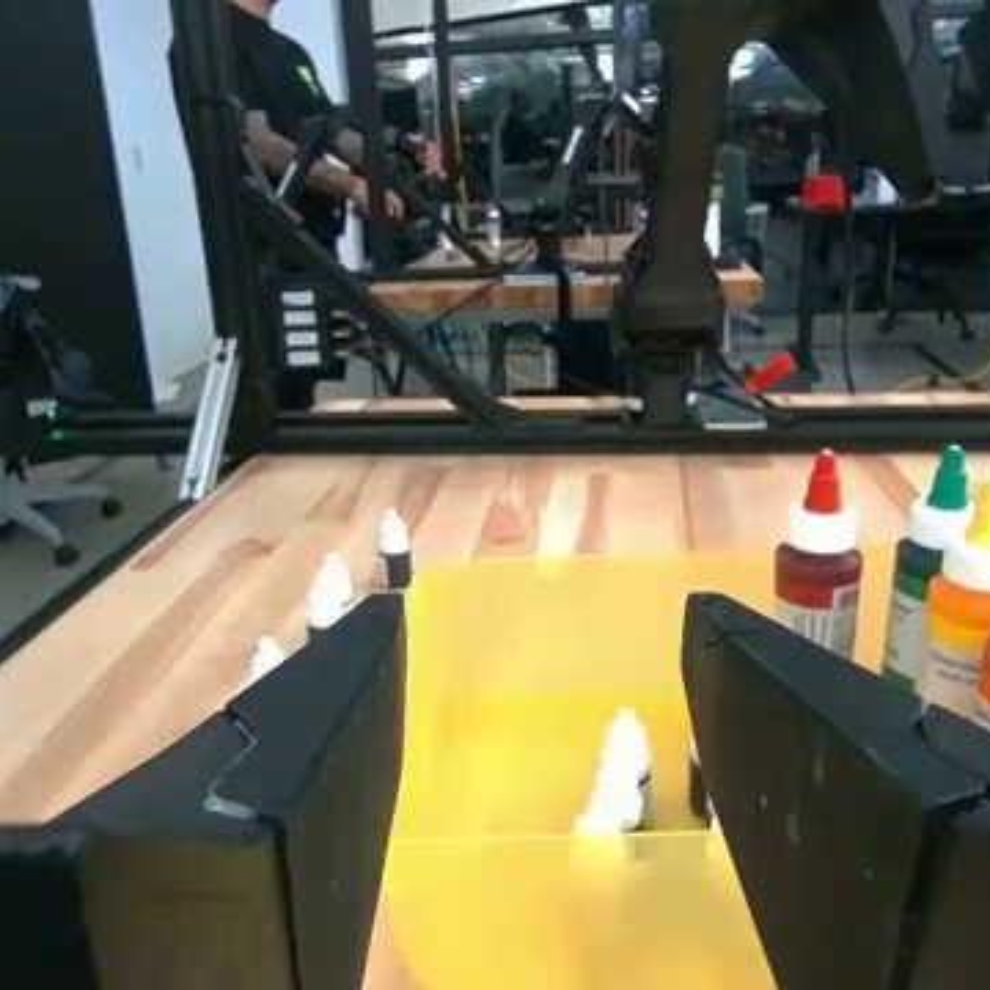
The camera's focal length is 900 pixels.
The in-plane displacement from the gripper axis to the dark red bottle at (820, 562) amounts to 13.0 centimeters right and 10.0 centimeters down.
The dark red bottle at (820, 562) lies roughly 28.7 centimeters from the fingertips.
